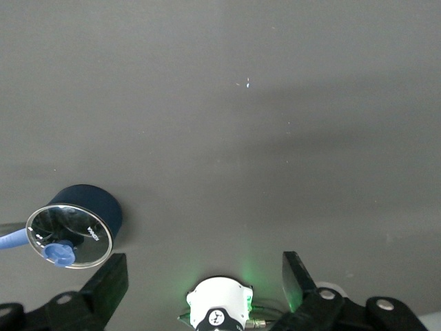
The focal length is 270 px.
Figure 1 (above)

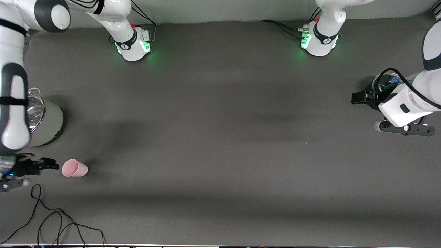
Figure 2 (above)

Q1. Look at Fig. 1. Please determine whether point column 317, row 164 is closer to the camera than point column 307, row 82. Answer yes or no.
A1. No

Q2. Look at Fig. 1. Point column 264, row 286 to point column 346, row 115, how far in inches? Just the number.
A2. 20.0

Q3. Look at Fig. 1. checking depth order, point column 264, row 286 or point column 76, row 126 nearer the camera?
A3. point column 76, row 126

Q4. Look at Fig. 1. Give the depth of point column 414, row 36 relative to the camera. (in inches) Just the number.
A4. 18.1

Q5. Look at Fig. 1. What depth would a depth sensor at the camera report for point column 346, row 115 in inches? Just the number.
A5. 20.6

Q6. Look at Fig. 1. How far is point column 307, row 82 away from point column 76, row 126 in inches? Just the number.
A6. 17.9

